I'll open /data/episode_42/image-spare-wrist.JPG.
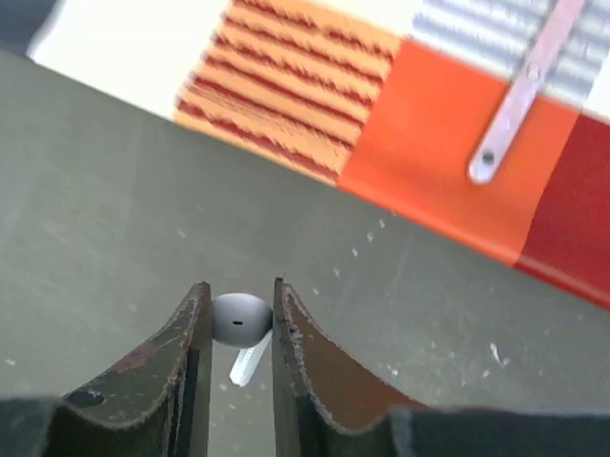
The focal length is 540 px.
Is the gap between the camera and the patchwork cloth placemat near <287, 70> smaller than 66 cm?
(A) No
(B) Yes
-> B
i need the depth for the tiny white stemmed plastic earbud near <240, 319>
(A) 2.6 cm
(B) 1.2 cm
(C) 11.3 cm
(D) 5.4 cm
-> C
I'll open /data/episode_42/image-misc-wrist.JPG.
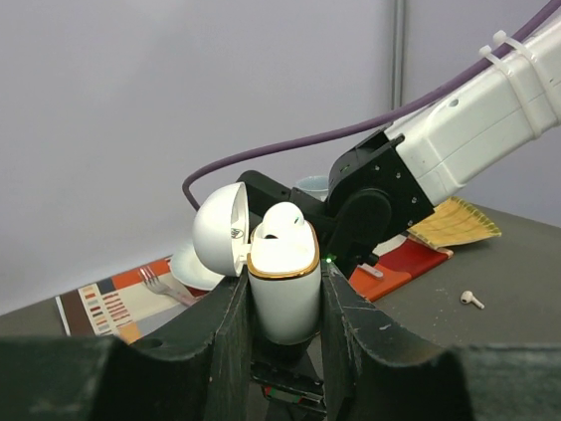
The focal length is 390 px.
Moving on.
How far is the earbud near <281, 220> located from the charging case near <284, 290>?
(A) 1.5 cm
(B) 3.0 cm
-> B
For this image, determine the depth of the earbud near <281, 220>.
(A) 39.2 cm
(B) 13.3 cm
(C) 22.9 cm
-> B
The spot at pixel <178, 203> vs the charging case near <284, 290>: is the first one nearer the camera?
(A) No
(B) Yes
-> A
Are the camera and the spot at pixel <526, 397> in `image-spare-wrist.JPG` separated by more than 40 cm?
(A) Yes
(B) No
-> B
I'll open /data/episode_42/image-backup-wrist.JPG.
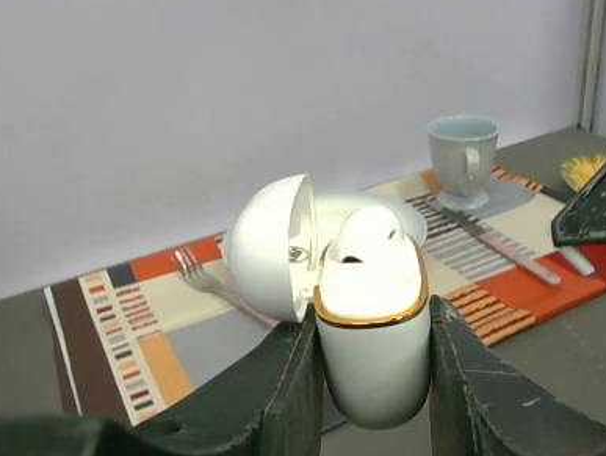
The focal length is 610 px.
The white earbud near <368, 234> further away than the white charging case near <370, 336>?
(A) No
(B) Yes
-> B
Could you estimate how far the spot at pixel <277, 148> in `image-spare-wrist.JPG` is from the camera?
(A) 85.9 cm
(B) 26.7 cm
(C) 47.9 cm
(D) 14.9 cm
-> B
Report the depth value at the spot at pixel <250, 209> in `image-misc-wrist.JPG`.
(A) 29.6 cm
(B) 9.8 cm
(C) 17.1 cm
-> A
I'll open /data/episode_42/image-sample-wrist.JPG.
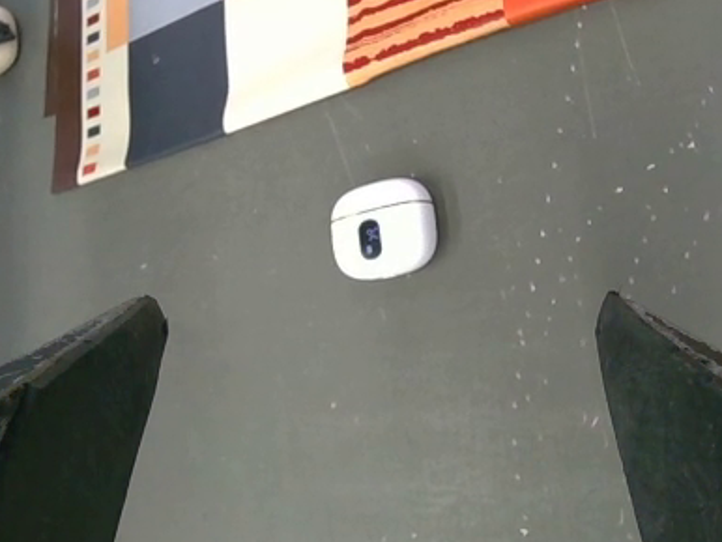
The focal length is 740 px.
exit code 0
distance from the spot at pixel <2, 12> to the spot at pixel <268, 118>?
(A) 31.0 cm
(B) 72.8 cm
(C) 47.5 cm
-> A
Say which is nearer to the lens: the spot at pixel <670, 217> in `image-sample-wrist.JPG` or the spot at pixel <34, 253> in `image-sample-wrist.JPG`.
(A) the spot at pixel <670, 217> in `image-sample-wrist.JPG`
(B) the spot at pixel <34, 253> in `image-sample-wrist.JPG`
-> A
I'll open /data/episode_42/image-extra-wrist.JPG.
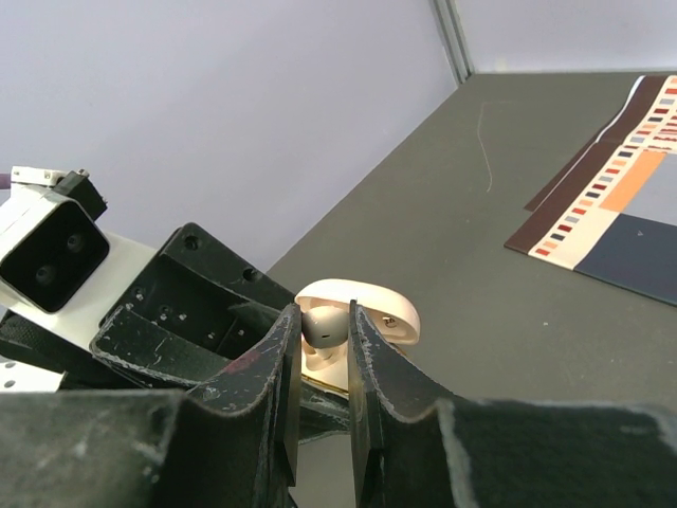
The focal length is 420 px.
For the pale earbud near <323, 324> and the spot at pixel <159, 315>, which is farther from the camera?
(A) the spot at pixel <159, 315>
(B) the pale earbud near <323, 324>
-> A
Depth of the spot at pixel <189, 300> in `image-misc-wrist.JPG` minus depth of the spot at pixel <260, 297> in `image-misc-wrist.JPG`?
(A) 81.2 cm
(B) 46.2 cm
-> B
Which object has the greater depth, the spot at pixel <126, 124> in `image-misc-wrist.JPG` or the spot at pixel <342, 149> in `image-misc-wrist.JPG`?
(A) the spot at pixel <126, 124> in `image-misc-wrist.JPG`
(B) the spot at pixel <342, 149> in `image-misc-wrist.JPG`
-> B
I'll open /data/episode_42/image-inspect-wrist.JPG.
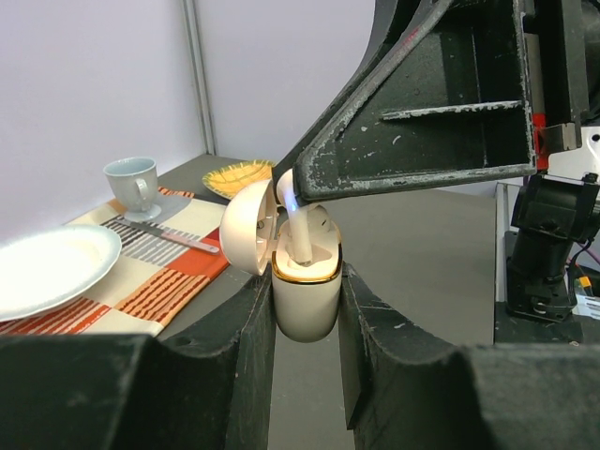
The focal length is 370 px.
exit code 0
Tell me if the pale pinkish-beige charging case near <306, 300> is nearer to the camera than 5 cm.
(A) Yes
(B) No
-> B
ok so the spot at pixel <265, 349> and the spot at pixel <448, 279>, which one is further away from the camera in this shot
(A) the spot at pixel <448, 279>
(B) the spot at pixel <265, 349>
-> A
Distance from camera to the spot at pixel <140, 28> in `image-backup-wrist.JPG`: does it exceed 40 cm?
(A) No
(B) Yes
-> B
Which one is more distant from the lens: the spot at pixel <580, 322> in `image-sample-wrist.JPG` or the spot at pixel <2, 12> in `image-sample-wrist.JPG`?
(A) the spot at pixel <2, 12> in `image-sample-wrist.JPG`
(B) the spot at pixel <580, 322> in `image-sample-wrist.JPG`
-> A
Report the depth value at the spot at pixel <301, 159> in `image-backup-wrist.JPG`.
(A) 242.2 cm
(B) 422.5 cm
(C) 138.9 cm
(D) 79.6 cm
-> D
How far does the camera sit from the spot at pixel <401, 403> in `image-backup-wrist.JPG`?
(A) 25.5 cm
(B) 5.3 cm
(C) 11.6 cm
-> C
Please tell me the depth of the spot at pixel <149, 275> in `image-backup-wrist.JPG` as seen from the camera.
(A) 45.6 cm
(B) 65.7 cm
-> B
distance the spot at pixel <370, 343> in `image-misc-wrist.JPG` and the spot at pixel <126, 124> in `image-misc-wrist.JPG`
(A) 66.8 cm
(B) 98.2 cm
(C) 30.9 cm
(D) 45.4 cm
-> A
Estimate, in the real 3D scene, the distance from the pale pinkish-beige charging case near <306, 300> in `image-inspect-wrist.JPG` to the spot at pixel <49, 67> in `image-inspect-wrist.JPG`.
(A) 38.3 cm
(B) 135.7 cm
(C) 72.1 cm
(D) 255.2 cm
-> C
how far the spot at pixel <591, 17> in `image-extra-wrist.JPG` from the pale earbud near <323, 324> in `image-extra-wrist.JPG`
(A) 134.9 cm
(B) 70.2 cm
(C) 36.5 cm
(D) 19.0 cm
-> B
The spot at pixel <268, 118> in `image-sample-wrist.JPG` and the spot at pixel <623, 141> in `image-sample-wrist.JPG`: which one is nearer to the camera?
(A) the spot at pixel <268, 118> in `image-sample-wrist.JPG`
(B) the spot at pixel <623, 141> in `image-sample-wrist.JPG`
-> B
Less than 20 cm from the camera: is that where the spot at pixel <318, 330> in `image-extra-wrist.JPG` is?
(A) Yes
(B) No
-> A
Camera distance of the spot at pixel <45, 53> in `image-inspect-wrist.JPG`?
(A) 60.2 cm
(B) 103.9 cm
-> A
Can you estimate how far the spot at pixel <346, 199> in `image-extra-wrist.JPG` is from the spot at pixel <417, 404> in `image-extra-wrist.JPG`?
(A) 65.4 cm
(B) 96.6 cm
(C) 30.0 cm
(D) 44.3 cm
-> A
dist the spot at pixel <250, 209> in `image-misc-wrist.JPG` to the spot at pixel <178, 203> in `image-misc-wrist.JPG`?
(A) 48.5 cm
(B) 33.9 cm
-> A
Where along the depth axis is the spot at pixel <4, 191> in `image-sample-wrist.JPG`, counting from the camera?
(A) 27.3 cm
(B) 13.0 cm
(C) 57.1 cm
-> C
